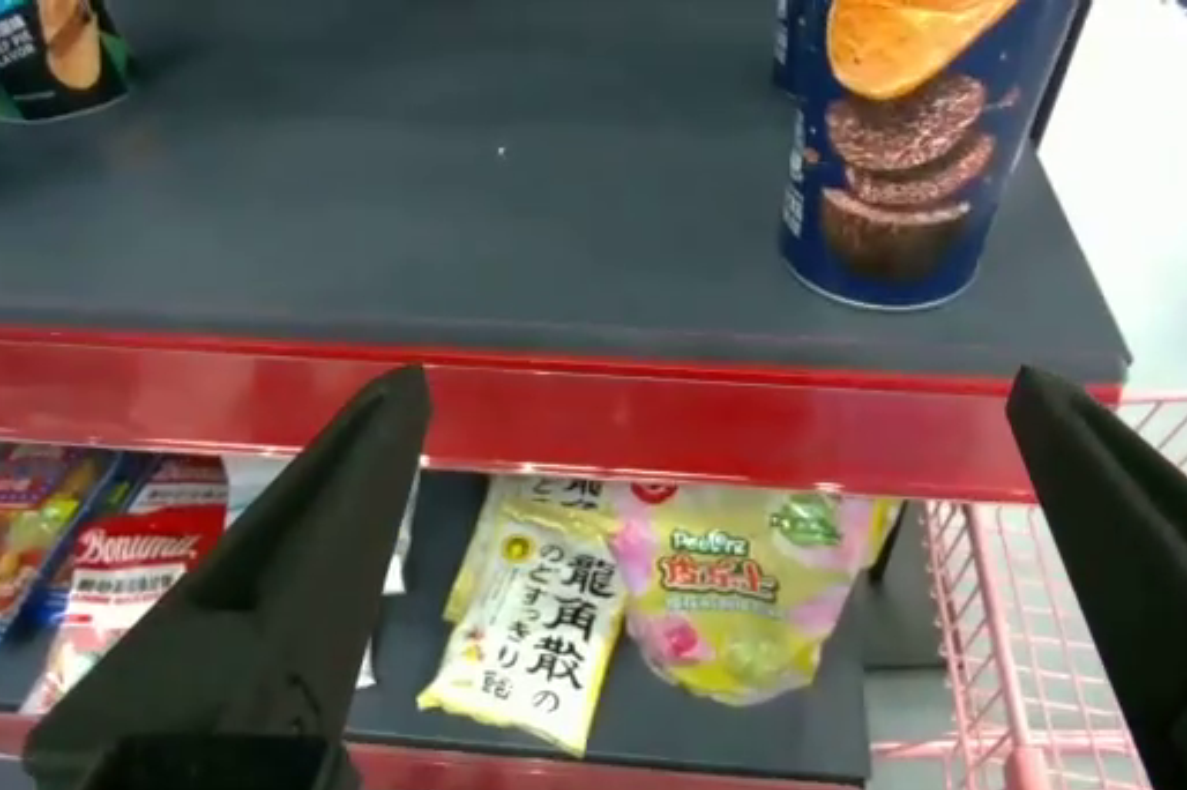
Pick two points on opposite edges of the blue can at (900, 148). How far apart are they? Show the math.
Actual size ≈ 6.0 cm
Opposite edges: (793, 140), (1016, 158)
Apparent size = √((1016 - 793)² + (158 - 140)²) = 224 px
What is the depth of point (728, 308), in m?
0.23
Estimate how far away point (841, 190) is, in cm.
21.1
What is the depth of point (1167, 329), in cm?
170.3
